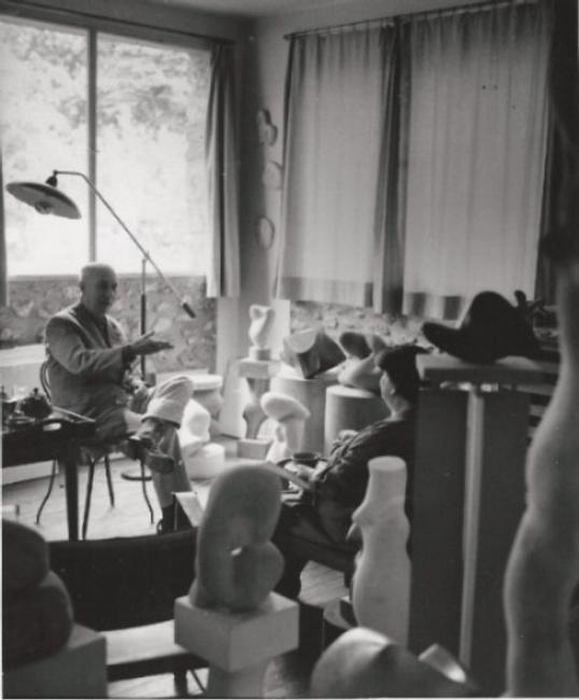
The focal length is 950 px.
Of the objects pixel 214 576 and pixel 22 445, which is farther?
pixel 22 445

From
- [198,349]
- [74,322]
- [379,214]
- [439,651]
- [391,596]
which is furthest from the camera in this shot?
[198,349]

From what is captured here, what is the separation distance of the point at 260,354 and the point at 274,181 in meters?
1.26

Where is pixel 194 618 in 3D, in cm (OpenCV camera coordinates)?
(-17, 49, 173)

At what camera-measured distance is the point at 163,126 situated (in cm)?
626

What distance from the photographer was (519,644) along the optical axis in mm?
1698

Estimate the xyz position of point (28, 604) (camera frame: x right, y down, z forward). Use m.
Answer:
(-0.43, 0.42, 1.57)

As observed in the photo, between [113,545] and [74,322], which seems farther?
[74,322]

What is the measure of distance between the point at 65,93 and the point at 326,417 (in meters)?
2.51

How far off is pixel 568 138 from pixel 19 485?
4291 millimetres

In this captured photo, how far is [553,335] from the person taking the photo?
2641mm

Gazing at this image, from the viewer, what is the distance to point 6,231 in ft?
17.7

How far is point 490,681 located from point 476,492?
1.26ft

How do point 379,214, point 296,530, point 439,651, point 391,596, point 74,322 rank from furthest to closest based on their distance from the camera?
point 379,214, point 74,322, point 296,530, point 391,596, point 439,651

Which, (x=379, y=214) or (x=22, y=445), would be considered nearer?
(x=22, y=445)

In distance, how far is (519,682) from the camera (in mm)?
1691

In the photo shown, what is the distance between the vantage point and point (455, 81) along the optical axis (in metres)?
5.30

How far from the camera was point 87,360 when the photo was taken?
4492 mm

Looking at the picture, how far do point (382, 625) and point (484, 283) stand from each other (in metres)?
3.52

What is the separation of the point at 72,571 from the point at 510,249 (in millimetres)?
3463

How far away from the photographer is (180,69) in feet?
21.1

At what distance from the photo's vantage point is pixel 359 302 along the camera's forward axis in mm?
6000

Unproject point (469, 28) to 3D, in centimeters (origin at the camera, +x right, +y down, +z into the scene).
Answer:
(99, -176, 521)
